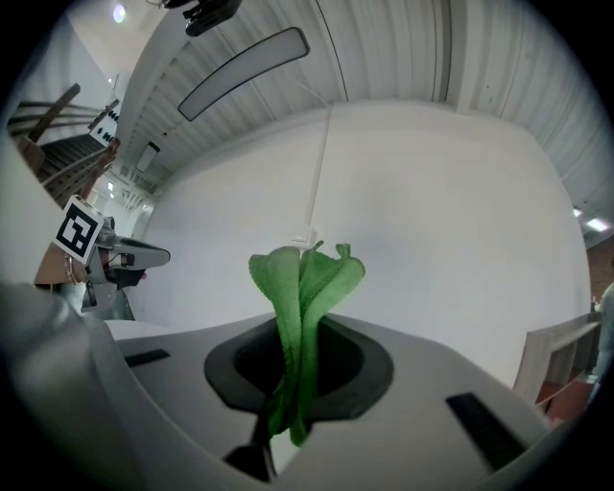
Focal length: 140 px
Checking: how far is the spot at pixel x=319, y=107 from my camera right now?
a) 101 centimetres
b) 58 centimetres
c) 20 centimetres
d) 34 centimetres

a

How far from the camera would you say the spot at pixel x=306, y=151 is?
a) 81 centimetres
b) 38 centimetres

a

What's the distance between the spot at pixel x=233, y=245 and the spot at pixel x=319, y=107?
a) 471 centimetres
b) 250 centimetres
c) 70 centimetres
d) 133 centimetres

d

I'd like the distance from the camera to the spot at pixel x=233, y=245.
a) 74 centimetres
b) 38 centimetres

a

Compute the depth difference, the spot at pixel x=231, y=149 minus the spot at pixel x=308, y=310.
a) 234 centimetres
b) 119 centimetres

b

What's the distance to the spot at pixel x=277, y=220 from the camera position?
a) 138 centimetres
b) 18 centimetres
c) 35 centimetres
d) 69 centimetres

d

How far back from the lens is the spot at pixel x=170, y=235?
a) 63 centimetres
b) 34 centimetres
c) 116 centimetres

c

